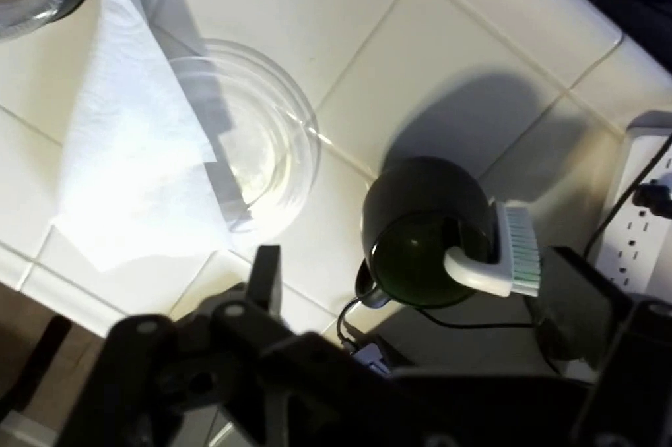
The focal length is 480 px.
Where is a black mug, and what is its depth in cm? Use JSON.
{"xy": [428, 213], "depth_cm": 33.9}
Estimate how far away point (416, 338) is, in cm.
52.4
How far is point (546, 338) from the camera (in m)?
0.499
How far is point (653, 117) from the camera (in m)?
0.385
